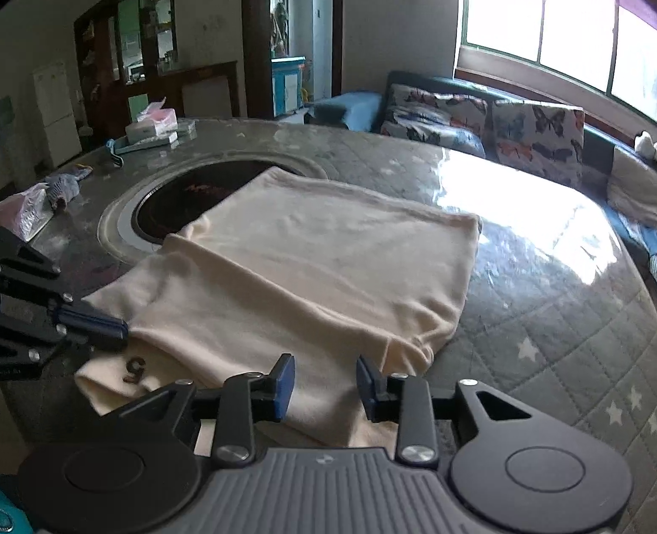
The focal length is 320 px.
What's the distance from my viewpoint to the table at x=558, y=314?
It's roughly 0.232 m from the lens.
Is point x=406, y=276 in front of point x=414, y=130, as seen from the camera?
yes
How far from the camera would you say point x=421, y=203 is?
About 0.375 m from the camera.
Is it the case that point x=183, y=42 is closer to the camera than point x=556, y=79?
no
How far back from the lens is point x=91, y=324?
Looks like 0.158 m.
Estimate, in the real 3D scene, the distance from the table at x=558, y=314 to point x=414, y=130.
I'd say 1.572 m.
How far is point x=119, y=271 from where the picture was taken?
Roughly 0.269 m from the viewpoint.
